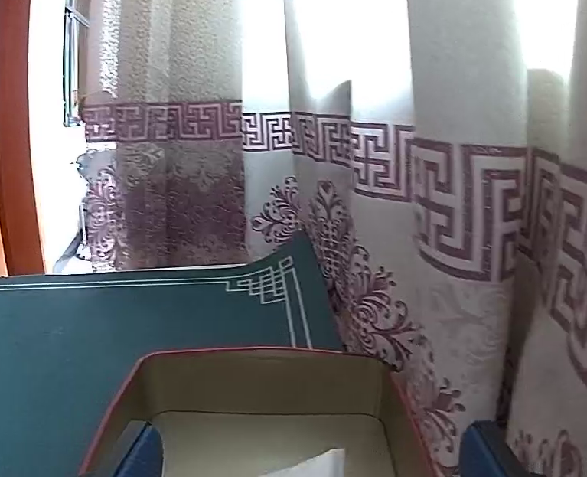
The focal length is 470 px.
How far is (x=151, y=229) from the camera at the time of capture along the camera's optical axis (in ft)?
1.966

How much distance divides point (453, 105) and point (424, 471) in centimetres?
17.9

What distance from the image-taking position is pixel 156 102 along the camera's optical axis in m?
0.546

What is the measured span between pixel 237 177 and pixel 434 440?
45.2 centimetres

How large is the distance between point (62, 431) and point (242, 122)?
0.409 metres

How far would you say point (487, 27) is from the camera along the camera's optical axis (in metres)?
0.142

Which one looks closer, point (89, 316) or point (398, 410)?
point (398, 410)

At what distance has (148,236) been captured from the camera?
0.602 metres

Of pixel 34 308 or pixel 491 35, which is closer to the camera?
pixel 491 35

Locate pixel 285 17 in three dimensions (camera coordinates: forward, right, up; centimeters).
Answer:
(47.4, -1.1, 24.1)

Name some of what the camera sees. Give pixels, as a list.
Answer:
- patterned curtain [586, 239]

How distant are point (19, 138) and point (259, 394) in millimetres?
2460

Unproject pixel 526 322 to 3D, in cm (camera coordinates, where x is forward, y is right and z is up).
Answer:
(16.6, 9.1, -3.1)

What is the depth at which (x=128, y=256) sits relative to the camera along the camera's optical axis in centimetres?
60.9

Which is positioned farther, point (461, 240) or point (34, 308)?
point (34, 308)

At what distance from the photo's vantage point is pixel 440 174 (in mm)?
167

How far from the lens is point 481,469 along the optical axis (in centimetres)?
8.9

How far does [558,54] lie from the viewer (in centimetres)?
14.0
